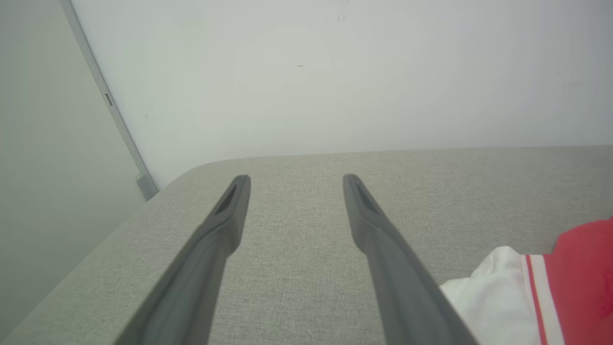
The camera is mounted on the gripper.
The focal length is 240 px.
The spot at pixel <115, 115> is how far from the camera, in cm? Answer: Estimated at 72.6 cm.
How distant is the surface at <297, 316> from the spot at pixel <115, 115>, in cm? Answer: Roughly 84.4 cm.
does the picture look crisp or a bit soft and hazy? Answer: a bit soft and hazy
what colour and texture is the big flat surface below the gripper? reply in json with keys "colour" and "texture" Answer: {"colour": "grey", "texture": "speckled"}
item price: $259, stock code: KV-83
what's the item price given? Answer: $259
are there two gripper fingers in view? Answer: yes, two of them
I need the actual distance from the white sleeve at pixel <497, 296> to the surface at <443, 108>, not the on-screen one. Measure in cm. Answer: Estimated: 52.7 cm.
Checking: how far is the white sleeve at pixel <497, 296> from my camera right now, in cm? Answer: 16.7 cm.
